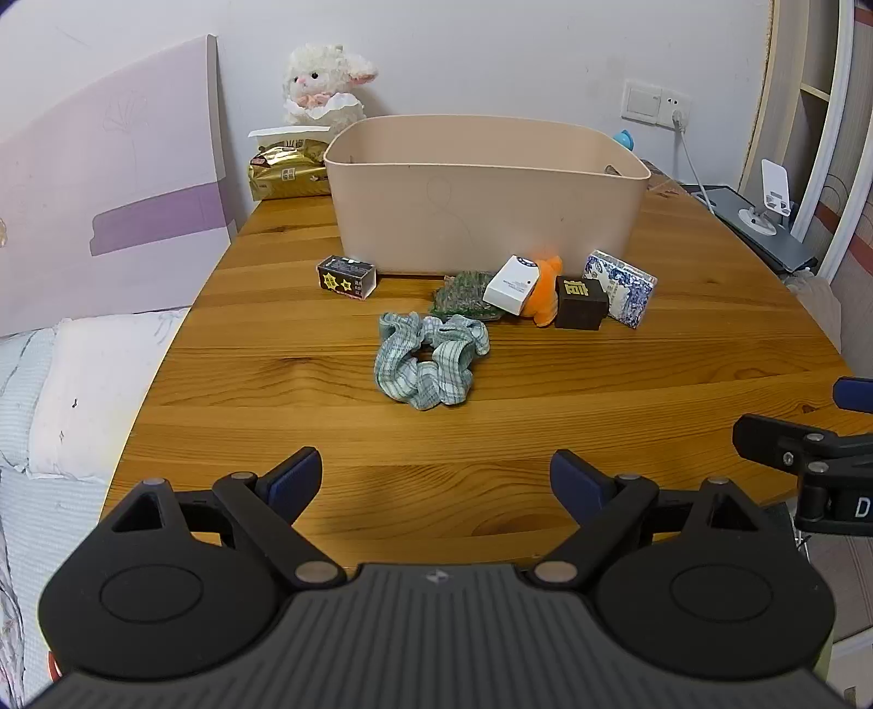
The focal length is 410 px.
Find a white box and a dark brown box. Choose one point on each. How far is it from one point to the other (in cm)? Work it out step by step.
White box: pixel (513, 284), depth ~ 30.4 cm
Dark brown box: pixel (580, 303), depth ~ 30.4 cm
Gap across the image ~ 5.6 cm
Depth gap = 30.4 - 30.4 = 0.0 cm
Straight-line distance = sqrt(gap across the image**2 + depth gap**2) = sqrt(5.6**2 + 0.0**2) = 5.6 cm
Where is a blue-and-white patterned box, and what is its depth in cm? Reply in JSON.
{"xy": [622, 287], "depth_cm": 31.1}
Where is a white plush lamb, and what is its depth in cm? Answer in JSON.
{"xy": [322, 84], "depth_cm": 50.4}
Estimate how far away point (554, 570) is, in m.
0.060
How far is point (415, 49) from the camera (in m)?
0.558
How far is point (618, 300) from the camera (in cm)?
31.8
